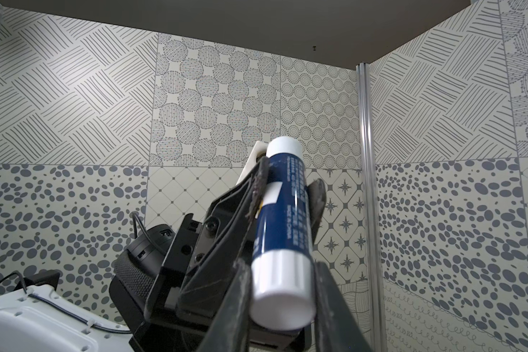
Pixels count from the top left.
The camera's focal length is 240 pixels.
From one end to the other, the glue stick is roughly 90 mm.
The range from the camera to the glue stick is 99 mm.
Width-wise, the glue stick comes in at 22 mm.
